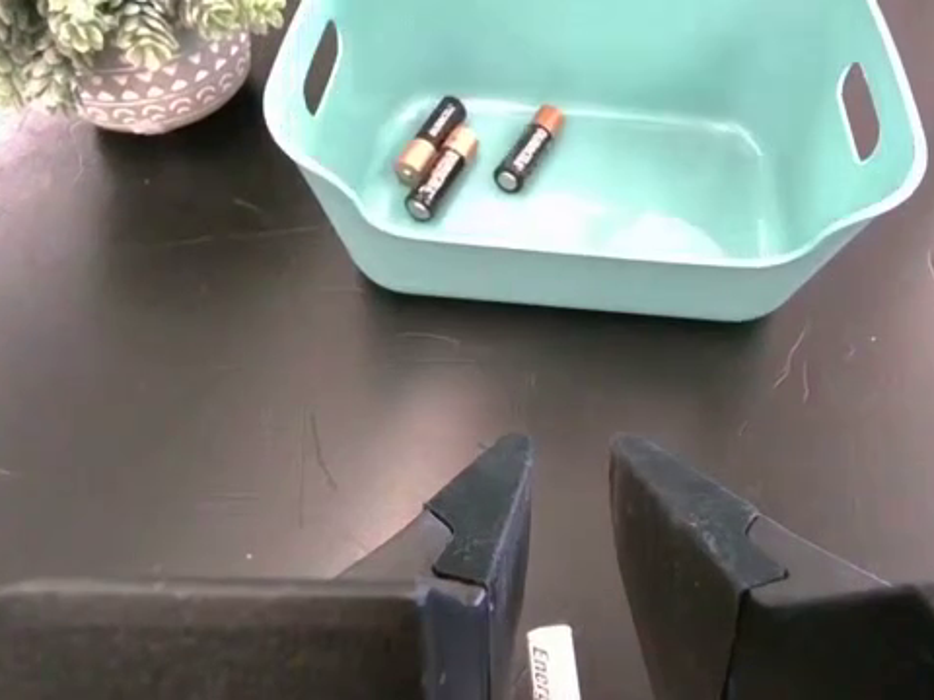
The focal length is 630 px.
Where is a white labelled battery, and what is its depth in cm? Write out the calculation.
Pixel: (555, 662)
Endpoints: (528, 667), (574, 661)
Apparent span = sqrt((574 - 528)**2 + (667 - 661)**2) = 46 px
Real span ~ 1.4 cm
Depth = focal length * real span / apparent span = 630 * 1.4 / 46 = 19.2 cm
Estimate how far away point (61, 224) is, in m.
0.267
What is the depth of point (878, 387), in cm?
23.3
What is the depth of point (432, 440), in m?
0.223
